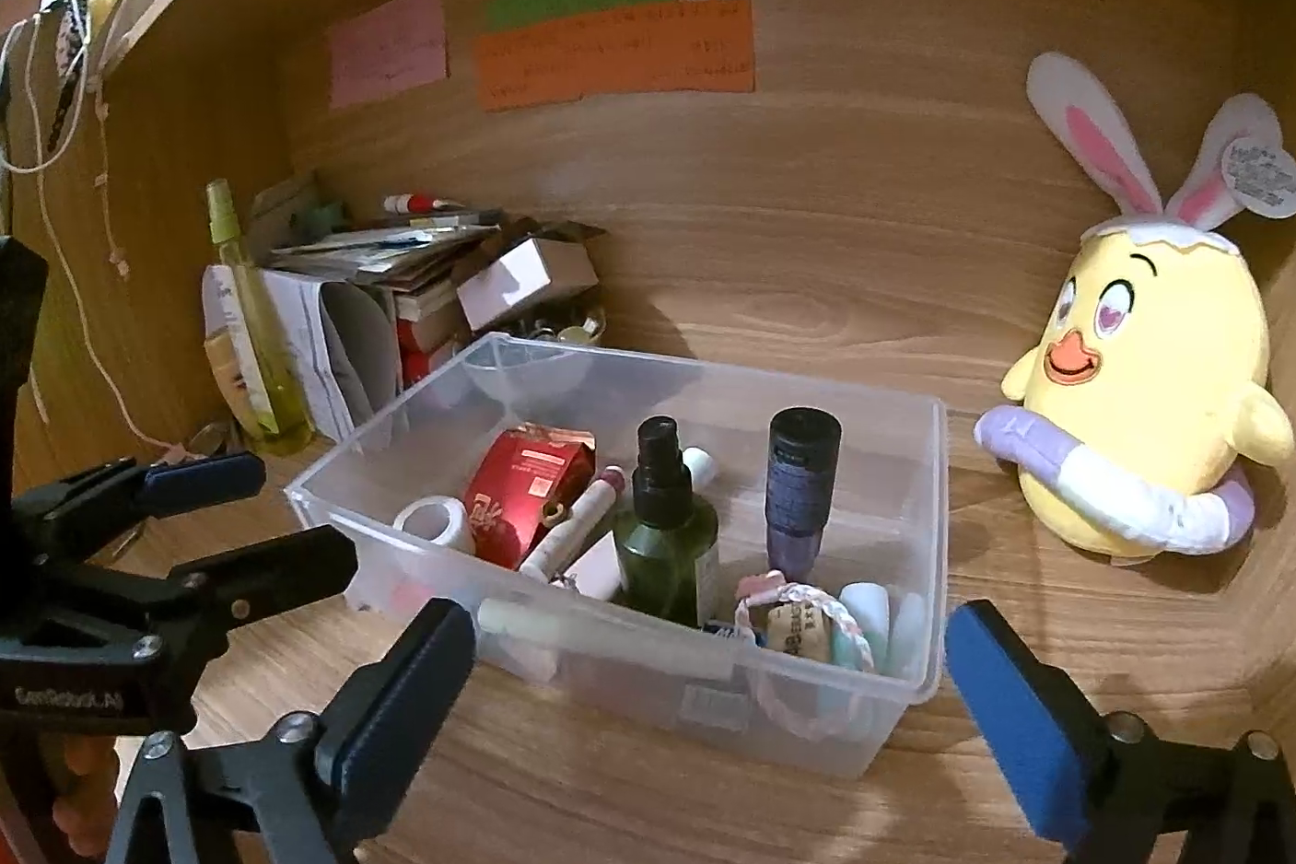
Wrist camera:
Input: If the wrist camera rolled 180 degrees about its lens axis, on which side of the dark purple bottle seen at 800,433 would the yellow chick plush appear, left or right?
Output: left
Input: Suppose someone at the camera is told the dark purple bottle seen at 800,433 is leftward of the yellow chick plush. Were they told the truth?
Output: yes
